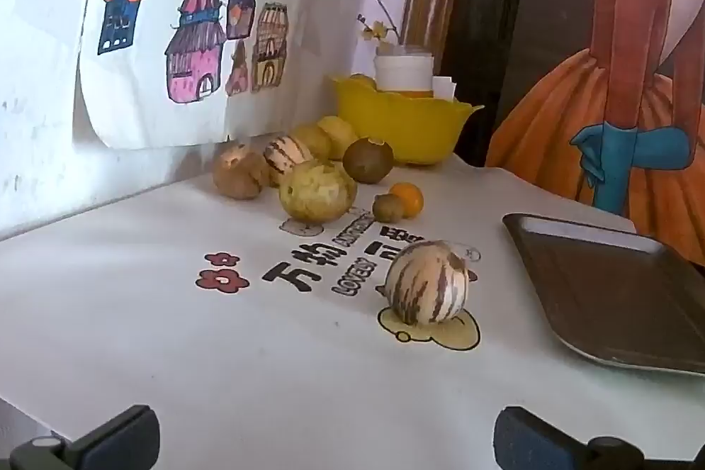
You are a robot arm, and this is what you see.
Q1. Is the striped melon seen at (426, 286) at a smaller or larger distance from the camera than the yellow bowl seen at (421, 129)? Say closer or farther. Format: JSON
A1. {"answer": "closer"}

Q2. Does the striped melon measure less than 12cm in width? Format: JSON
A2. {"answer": true}

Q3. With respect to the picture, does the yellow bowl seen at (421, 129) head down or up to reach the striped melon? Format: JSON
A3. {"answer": "down"}

